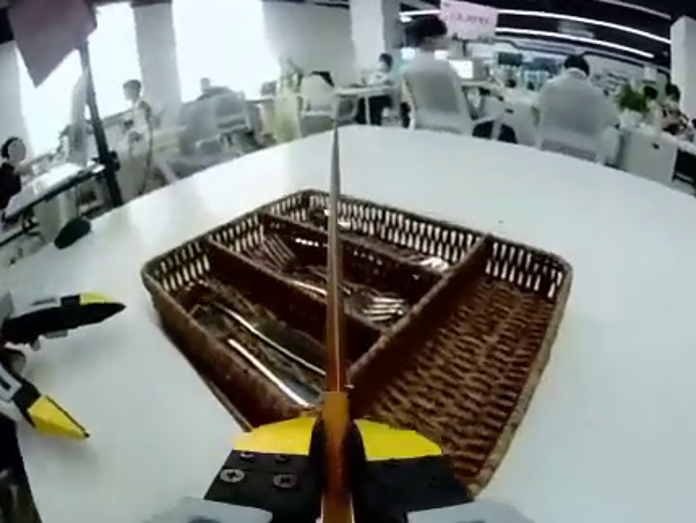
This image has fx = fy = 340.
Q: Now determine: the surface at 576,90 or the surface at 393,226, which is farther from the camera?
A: The surface at 576,90 is more distant.
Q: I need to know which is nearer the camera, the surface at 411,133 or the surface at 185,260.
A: The surface at 185,260 is in front.
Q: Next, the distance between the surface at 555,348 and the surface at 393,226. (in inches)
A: Approximately 8.9 inches.
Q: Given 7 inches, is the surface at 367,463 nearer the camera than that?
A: Yes
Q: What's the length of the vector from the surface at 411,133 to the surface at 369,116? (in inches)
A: 112.8 inches or so.
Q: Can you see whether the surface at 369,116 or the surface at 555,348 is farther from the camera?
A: I think the surface at 369,116.
